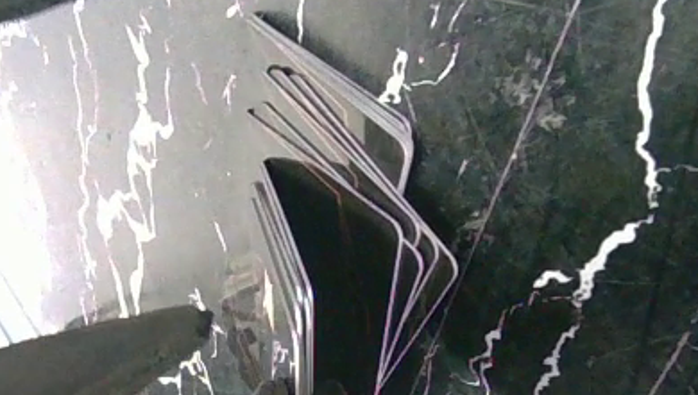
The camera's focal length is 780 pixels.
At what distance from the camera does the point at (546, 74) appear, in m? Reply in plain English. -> The depth of the point at (546, 74) is 0.117 m.
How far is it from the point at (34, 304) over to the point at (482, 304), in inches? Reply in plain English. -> Between the point at (34, 304) and the point at (482, 304), the distance is 15.0 in.
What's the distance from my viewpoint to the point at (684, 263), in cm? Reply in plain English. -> The point at (684, 263) is at a depth of 10.8 cm.
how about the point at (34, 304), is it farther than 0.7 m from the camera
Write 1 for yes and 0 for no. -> 0
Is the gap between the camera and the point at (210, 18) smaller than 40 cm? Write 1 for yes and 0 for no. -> 1
